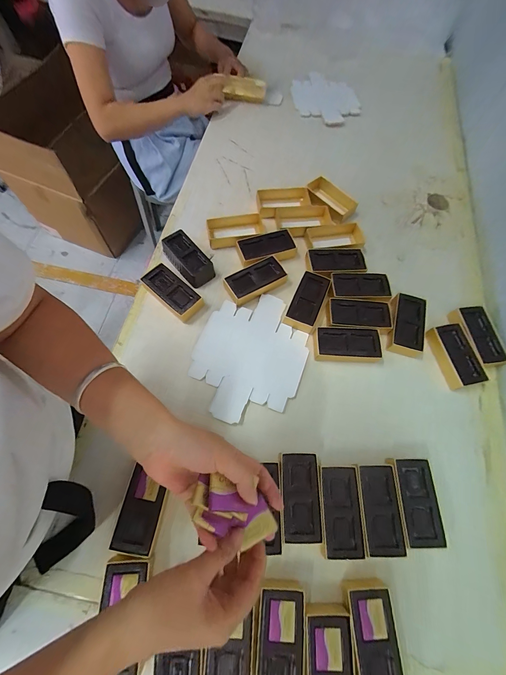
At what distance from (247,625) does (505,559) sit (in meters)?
0.387

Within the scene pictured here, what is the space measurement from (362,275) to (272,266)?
178 millimetres

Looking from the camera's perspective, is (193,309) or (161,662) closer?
(161,662)

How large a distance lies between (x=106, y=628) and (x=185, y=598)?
2.16 inches

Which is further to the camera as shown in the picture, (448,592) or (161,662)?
(448,592)

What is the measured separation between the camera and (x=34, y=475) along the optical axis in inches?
10.96

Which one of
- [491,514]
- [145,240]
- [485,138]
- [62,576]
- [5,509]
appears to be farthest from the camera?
[145,240]

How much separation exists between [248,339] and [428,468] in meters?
0.348

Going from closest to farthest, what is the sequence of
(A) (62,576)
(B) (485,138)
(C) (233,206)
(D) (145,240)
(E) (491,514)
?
1. (A) (62,576)
2. (E) (491,514)
3. (C) (233,206)
4. (B) (485,138)
5. (D) (145,240)

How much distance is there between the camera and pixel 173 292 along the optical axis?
536 millimetres

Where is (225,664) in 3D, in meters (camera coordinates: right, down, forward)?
(-0.032, 0.384, 0.334)

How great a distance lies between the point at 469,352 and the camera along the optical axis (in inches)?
19.79

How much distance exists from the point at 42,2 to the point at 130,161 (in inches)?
30.52

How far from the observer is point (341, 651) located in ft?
1.124

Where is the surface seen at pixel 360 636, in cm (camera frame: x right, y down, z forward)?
(13.1, 36.6, 34.8)

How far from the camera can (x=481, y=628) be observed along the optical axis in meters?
0.381

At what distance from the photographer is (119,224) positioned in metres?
1.302

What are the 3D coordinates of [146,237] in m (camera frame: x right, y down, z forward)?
(-0.536, -0.504, 1.432)

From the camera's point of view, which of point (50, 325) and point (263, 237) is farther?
point (263, 237)

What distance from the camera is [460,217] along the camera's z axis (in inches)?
25.69

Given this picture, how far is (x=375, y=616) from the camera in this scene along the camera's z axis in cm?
35.4

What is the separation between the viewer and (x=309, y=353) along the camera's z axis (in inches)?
20.30

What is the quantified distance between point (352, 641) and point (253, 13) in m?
1.622
